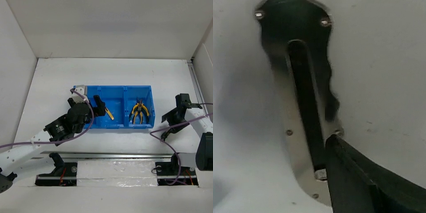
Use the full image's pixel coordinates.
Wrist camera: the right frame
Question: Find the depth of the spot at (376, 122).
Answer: That's 16.9cm.

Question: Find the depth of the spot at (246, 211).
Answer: That's 24.2cm.

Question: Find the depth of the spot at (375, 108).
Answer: That's 16.3cm.

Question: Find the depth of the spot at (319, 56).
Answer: That's 13.8cm.

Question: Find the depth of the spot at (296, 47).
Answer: That's 13.5cm.

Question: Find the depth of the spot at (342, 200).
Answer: That's 11.5cm.

